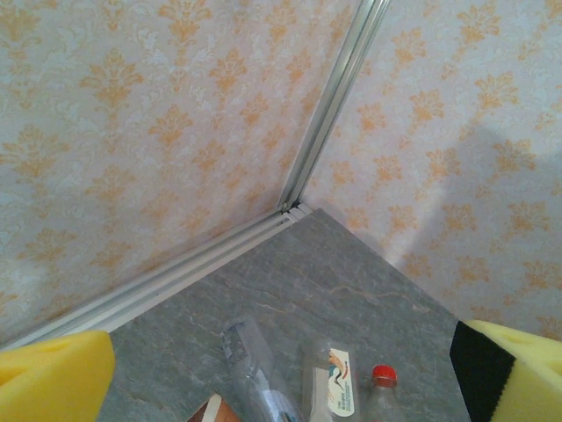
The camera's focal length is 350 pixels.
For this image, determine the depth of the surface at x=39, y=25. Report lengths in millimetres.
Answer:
It's roughly 247mm from the lens.
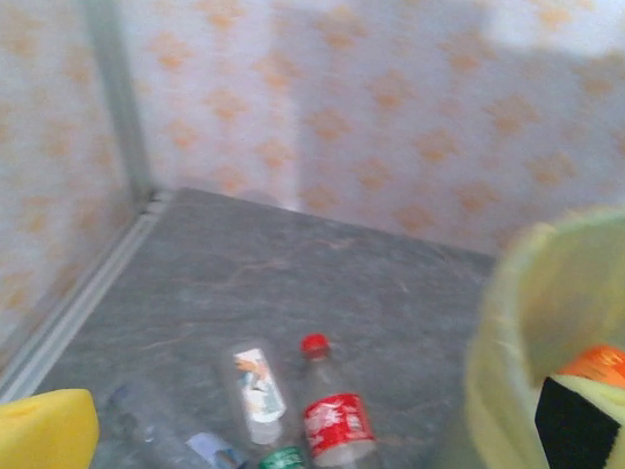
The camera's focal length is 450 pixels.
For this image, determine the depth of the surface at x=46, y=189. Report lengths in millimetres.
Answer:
It's roughly 541mm from the lens.
